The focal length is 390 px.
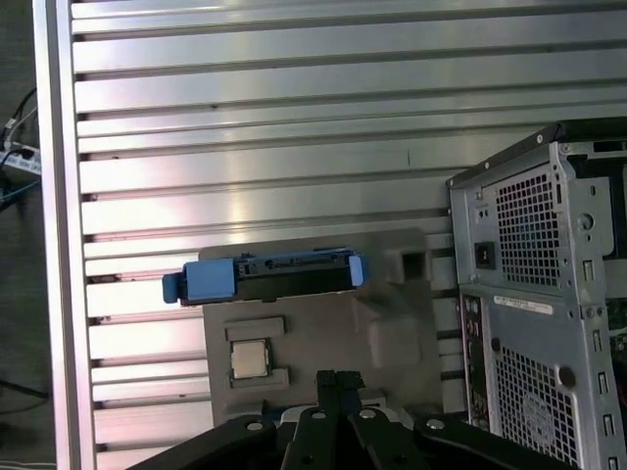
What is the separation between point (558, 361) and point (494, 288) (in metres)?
0.091

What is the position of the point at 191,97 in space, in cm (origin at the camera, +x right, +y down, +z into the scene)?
(-11.8, -14.1, 38.3)

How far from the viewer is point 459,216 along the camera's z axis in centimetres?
37.1

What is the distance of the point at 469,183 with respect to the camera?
0.345m

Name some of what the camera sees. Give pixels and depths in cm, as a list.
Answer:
- case (529, 294): 25.9 cm
- stand (323, 329): 36.7 cm
- disk (264, 276): 22.1 cm

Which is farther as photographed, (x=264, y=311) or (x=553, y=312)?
(x=264, y=311)

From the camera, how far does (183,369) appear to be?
371 millimetres

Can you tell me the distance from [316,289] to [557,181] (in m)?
0.149

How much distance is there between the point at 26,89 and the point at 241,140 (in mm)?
1241

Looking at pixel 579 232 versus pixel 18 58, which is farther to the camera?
pixel 18 58

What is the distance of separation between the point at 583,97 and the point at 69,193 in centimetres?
52.4

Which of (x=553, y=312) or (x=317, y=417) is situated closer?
(x=317, y=417)

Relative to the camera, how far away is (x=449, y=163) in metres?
0.385

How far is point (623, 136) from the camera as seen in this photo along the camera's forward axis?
0.705ft

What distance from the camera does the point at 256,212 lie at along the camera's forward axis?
37.9 centimetres

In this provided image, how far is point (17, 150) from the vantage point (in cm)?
116.2

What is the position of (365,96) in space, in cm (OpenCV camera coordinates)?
(5.4, -14.3, 38.7)

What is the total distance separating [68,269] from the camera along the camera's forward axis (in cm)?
37.6
